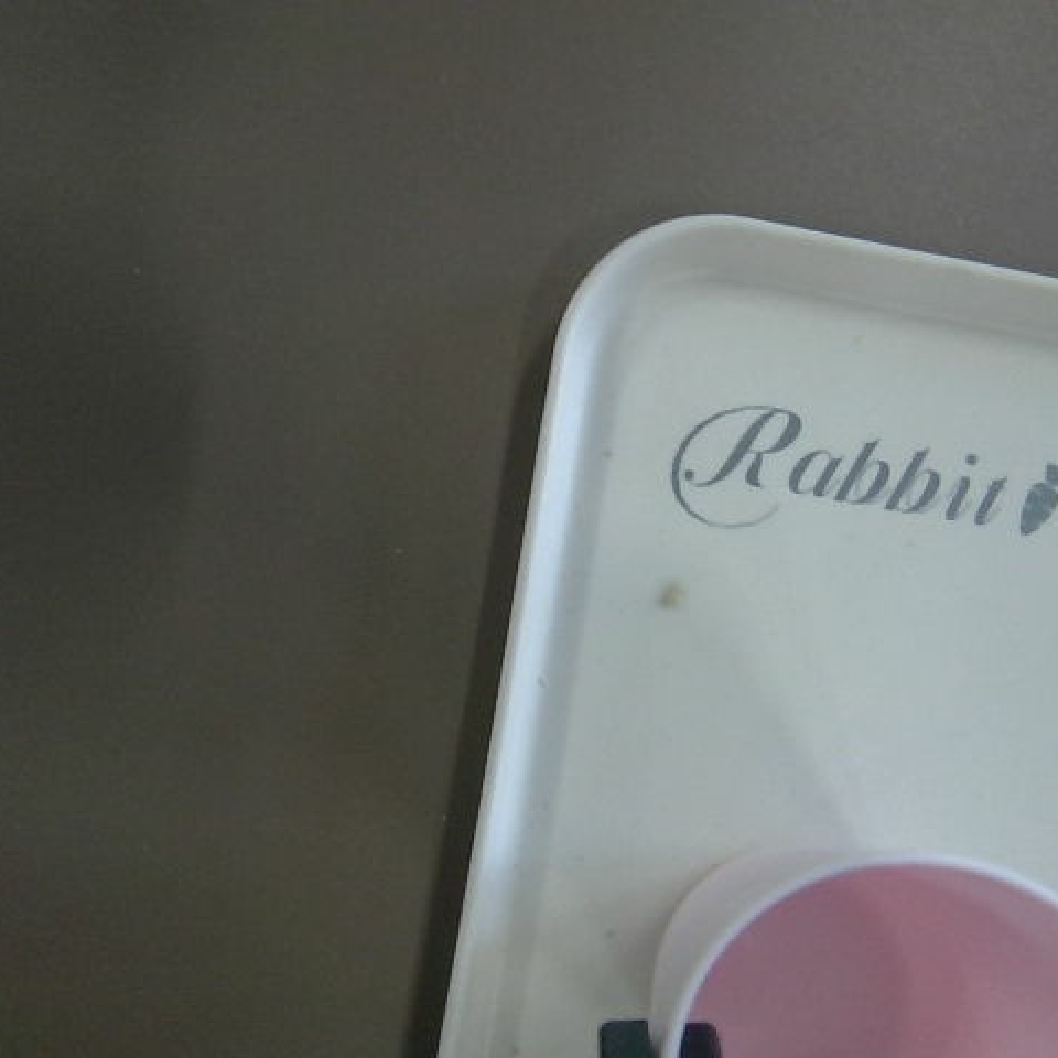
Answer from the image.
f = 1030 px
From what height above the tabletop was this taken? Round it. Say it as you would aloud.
twenty-two centimetres
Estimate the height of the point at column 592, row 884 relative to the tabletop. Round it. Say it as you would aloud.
zero centimetres
